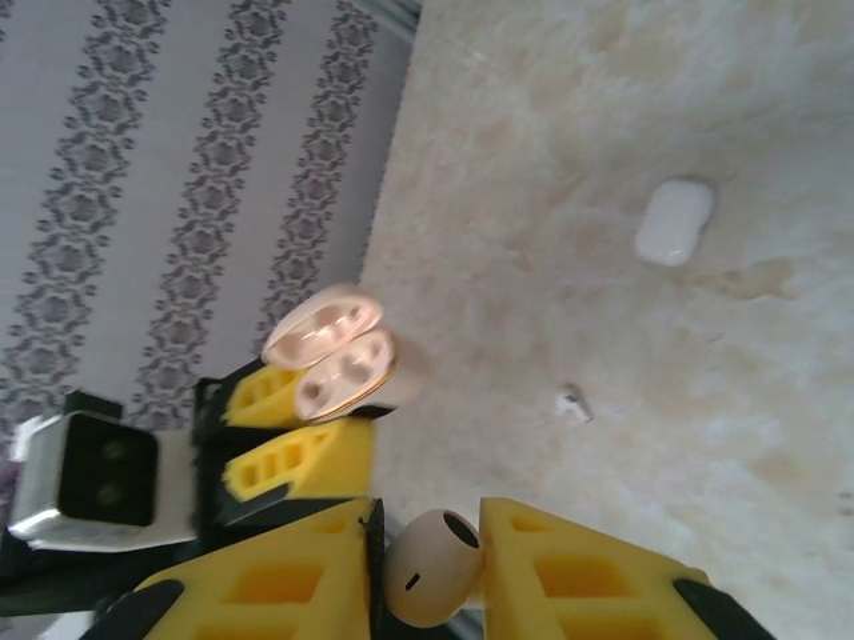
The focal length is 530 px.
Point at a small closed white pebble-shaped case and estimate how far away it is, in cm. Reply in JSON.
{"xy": [674, 222], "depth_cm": 36.2}
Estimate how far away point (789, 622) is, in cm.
28.1
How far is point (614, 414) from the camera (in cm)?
38.9
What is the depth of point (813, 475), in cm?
28.6
